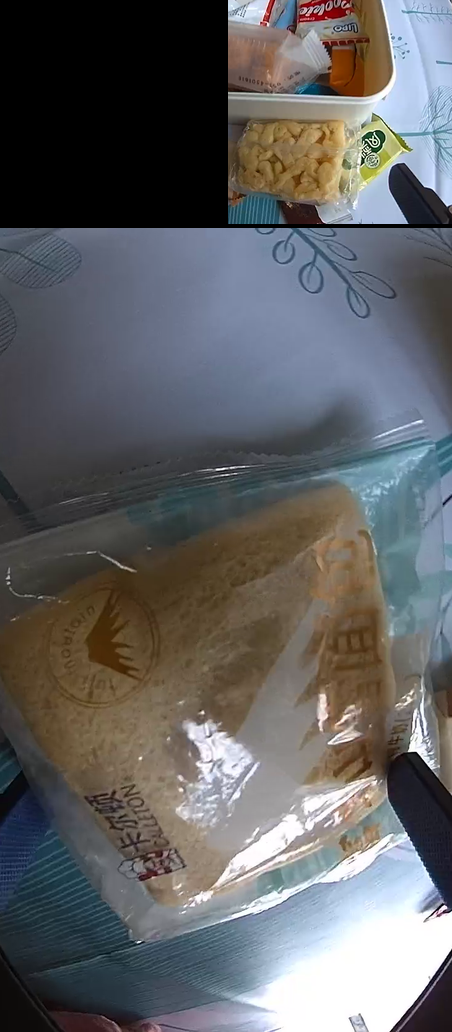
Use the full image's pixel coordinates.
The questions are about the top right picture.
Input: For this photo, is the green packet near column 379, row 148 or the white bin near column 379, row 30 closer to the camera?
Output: Between the green packet near column 379, row 148 and the white bin near column 379, row 30, the lens is nearest to the white bin.
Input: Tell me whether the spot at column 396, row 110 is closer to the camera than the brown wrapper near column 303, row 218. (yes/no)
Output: no
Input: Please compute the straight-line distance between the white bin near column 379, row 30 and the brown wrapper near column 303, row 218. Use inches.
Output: Measured in 3D, the distance from the white bin near column 379, row 30 to the brown wrapper near column 303, row 218 is 6.4in.
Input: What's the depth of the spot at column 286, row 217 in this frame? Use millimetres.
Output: The z-distance from the camera to the spot at column 286, row 217 is 165mm.
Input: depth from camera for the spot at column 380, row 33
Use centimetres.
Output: Along the camera's viewing axis, the spot at column 380, row 33 is 14.6cm out.
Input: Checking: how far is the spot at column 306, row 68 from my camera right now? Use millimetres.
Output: Measured from the camera, the spot at column 306, row 68 is 112mm away.
